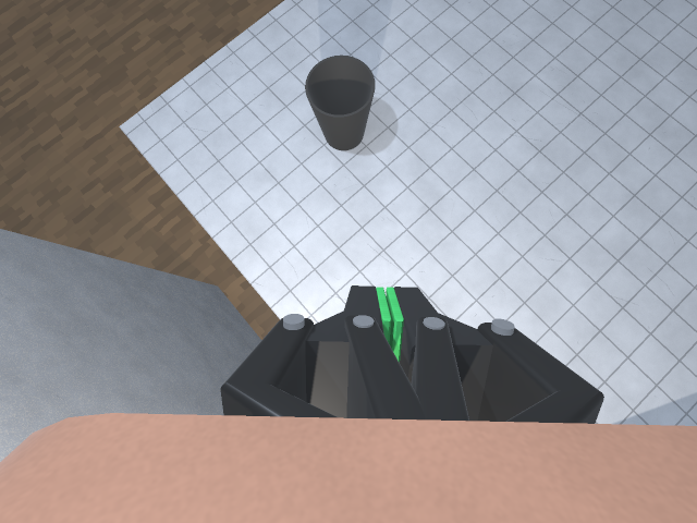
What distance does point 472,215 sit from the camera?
473mm

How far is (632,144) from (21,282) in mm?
928

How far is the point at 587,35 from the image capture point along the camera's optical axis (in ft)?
1.712

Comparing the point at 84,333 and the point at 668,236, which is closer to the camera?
the point at 668,236

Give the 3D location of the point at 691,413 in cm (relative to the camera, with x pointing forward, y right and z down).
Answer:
(41.3, 43.5, 19.3)

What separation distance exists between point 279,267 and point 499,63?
472mm

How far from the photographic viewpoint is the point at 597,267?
45.2 cm

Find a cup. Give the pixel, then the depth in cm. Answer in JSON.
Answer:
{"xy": [341, 96], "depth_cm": 47.2}

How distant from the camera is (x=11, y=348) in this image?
392 millimetres

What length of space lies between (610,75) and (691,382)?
0.456m

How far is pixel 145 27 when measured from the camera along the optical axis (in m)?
1.581

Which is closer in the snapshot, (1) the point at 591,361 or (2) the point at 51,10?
(1) the point at 591,361

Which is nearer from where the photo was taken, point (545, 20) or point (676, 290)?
point (676, 290)

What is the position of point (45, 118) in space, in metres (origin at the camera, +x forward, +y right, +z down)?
(1.506, -1.405, -0.663)

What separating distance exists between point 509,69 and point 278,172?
40.0cm

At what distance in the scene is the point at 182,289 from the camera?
984 mm

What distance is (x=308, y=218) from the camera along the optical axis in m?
0.482

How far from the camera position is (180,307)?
0.874 metres
